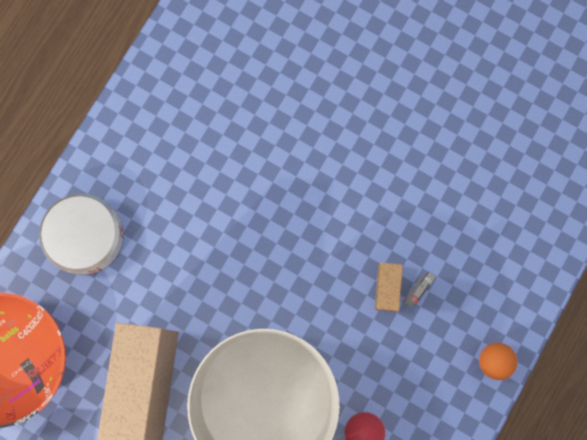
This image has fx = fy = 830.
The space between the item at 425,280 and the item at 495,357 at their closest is 88 mm.
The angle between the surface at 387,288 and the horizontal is 0°.
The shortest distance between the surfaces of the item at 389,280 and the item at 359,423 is 108 mm.
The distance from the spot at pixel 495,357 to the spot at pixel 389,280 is 135 mm.
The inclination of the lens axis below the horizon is 81°.
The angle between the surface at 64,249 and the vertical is 90°.
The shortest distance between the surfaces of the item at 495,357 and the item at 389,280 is 97 mm.
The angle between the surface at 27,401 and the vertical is 42°.
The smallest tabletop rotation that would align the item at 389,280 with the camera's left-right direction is 84°.
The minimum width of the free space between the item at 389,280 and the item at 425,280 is 5 mm.
